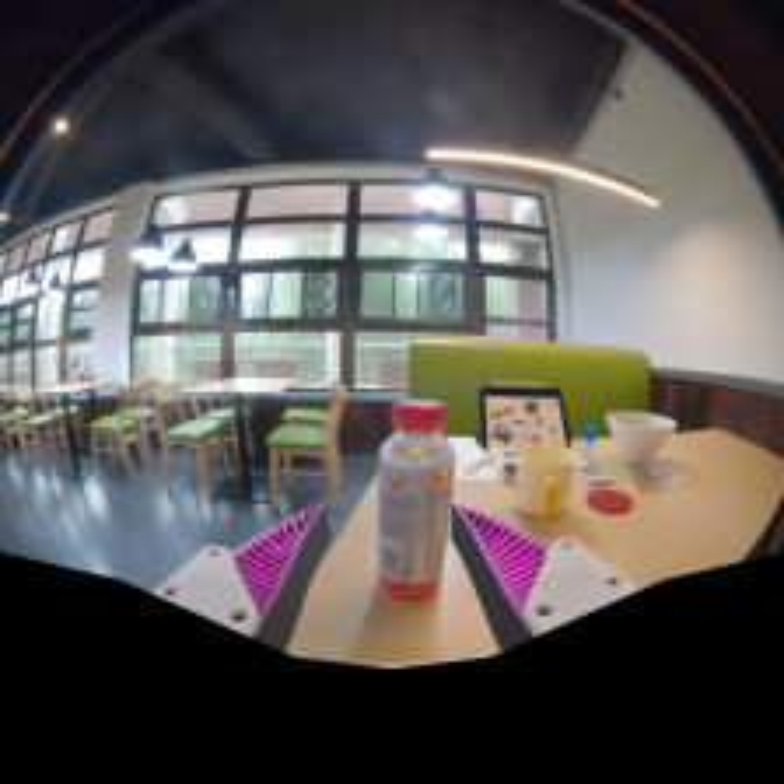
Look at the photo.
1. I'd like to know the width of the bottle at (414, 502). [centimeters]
approx. 5.5 cm
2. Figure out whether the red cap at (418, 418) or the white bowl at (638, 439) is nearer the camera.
the red cap
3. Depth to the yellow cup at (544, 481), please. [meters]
approx. 0.368 m
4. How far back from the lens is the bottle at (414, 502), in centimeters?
approx. 22.0 cm
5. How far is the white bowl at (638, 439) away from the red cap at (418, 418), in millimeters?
approx. 565 mm
